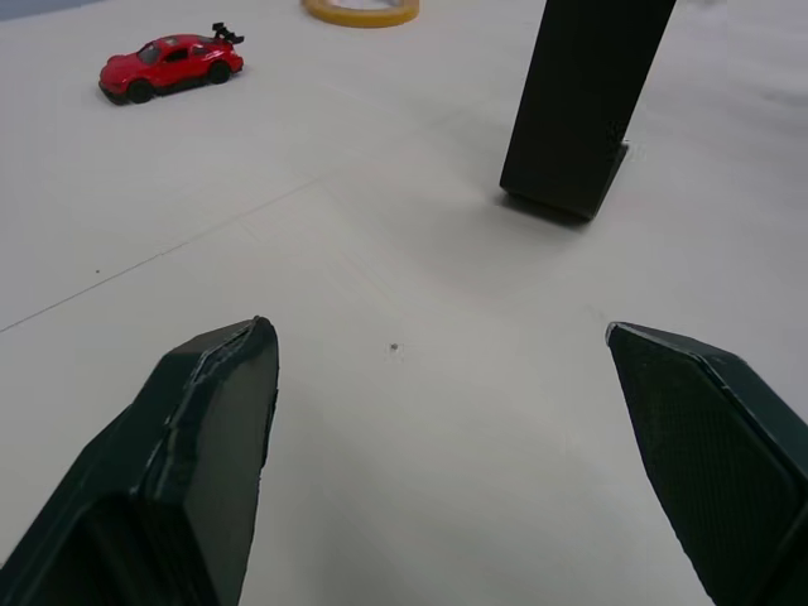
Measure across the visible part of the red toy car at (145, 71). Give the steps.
Physical size ≈ 10.0 cm
Endpoints: (98, 84), (233, 49)
Apparent size = √((233 − 98)² + (84 − 49)²) = 139 px
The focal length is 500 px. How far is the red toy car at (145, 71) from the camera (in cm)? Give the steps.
Distance = focal length × physical size / apparent size = 500 × 10.0 / 139 = 36.0 cm
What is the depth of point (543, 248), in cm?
24.5
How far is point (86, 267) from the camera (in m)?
0.23
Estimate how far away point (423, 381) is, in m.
0.19
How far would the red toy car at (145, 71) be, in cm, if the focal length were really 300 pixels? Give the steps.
Distance = focal length × physical size / apparent size = 300 × 10.0 / 139 = 21.6 cm
